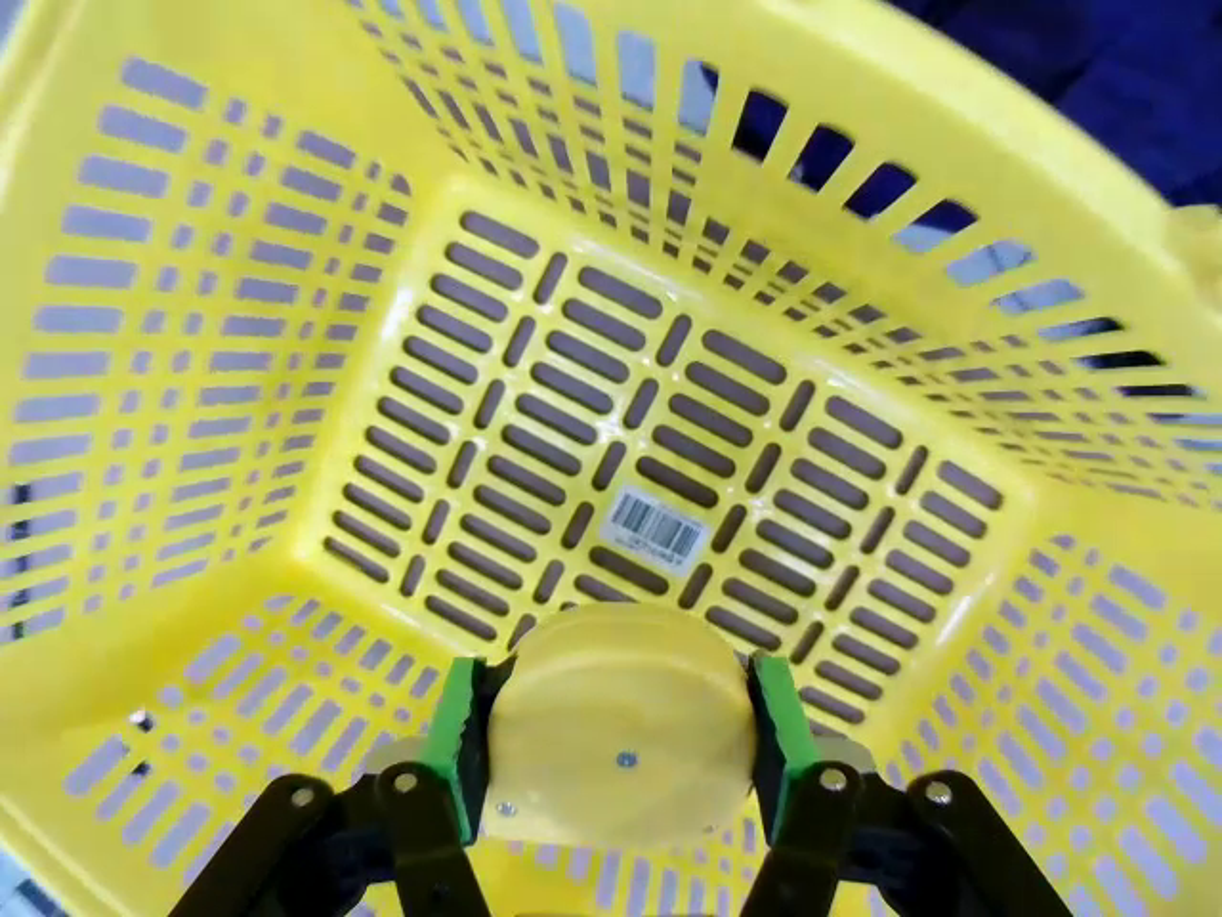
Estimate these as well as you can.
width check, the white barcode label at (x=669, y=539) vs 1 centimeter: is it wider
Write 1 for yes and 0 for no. 1
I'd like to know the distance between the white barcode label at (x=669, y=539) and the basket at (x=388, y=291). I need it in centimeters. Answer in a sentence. I'd say 15.0 centimeters.
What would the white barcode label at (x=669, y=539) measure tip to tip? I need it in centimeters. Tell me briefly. Around 3.9 centimeters long.
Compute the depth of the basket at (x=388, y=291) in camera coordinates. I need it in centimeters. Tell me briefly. Estimated at 26.0 centimeters.
